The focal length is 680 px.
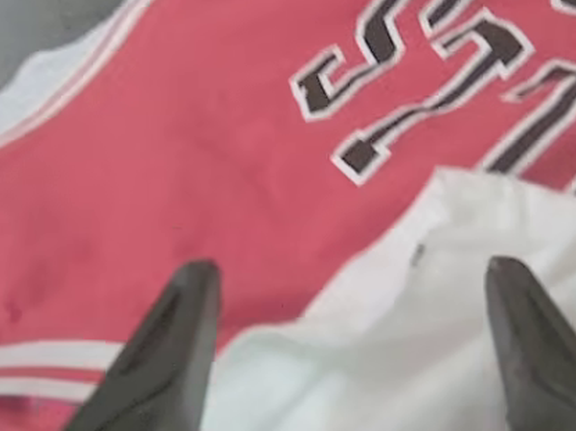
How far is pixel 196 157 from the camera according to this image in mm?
178

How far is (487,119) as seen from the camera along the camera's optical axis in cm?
15.4

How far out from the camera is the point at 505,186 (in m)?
0.134

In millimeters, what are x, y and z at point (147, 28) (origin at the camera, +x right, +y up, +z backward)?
(-46, 62, -232)

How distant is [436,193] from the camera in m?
0.137

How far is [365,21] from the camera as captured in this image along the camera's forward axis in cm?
19.6

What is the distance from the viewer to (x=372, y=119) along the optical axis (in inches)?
6.72

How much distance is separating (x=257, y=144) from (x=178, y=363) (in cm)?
9.9

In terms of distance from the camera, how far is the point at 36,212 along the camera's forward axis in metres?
0.184

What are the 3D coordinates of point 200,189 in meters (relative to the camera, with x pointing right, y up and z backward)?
(-0.021, 0.006, -0.170)

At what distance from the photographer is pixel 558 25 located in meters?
0.172

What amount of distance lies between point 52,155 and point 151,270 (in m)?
0.062

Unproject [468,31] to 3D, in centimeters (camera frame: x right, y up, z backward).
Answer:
(4.9, 5.0, -18.0)

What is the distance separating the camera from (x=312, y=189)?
0.161 m

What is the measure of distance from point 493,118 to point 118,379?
0.106m

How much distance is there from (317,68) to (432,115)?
45 millimetres
